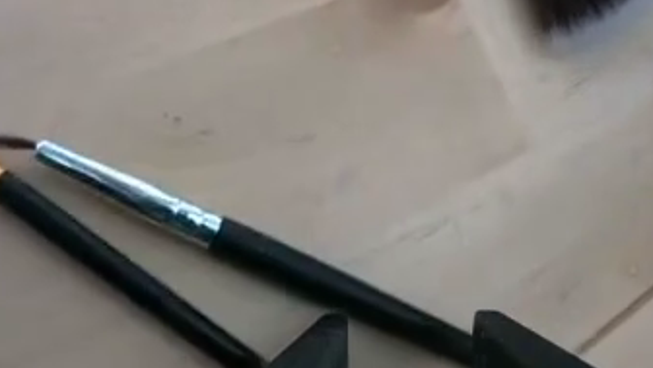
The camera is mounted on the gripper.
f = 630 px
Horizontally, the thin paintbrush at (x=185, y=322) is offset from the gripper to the left.
